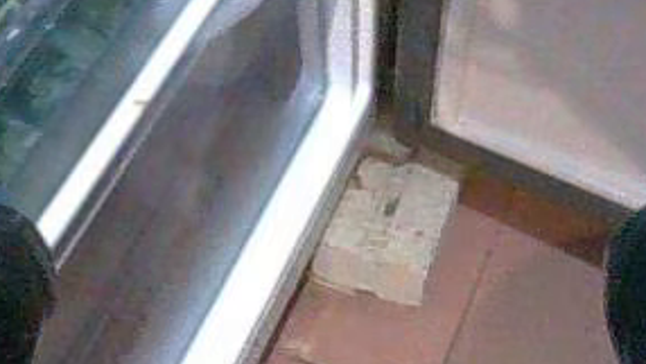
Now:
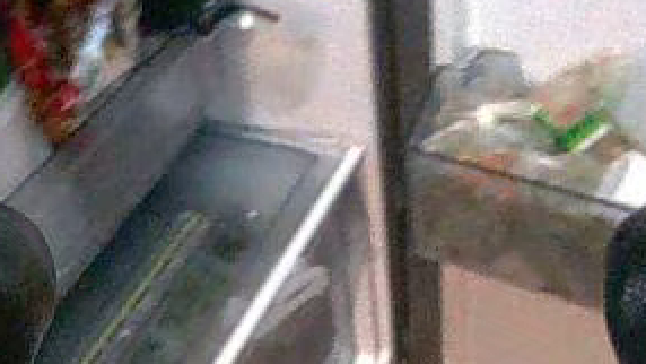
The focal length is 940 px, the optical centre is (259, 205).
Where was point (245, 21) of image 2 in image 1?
out of view
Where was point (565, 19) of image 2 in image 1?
out of view
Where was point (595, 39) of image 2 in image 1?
out of view
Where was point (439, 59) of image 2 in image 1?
out of view
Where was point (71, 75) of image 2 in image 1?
out of view
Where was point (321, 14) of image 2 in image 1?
out of view
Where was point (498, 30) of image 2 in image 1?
out of view
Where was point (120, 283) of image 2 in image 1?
out of view
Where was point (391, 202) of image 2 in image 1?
out of view
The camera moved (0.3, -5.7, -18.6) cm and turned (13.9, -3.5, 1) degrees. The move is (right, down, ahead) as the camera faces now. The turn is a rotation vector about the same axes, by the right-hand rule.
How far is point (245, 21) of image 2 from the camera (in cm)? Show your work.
Same point in image 1: out of view, so can't triangulate
Depth by eye ~ 65.8 cm
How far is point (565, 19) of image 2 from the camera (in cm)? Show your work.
Same point in image 1: out of view, so can't triangulate
Depth by eye ~ 55.9 cm
